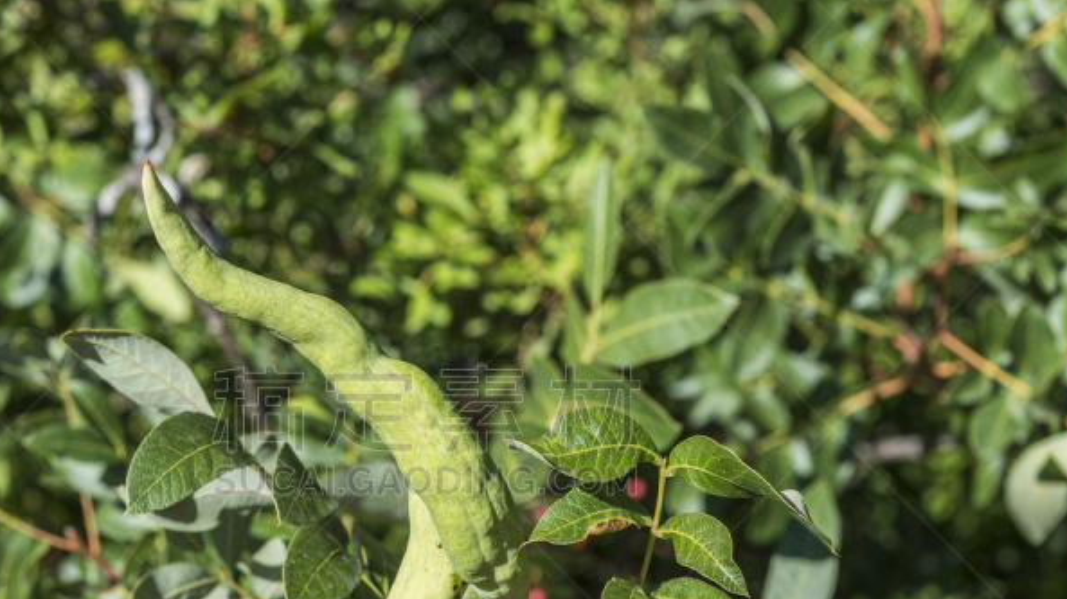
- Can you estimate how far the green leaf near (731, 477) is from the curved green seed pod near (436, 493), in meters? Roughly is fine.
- 0.06 meters
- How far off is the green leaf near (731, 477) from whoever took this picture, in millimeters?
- 247 millimeters
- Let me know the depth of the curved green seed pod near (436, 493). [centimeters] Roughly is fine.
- 24 centimeters
